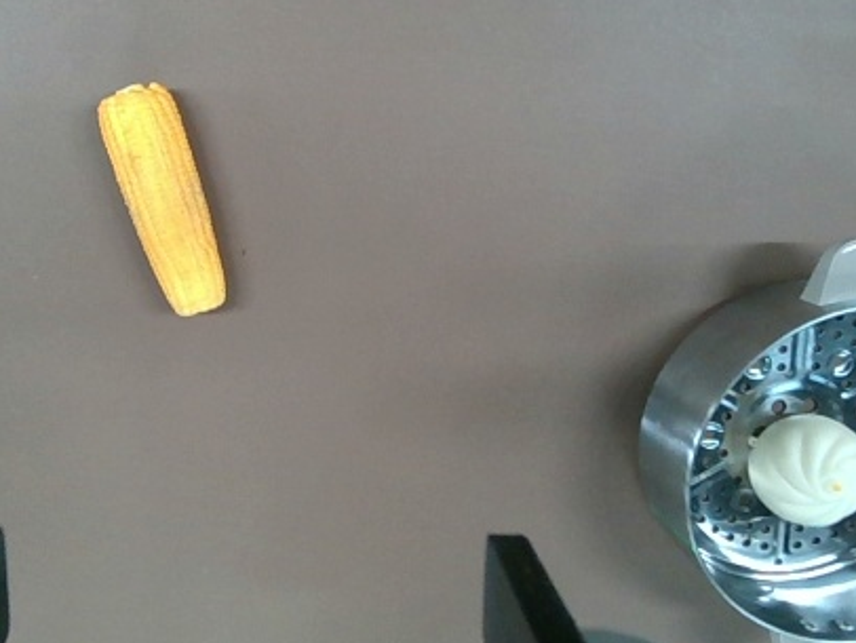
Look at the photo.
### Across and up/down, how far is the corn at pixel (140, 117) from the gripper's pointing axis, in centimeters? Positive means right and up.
[-9.0, 10.6]

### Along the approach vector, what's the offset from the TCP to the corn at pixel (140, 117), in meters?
0.364

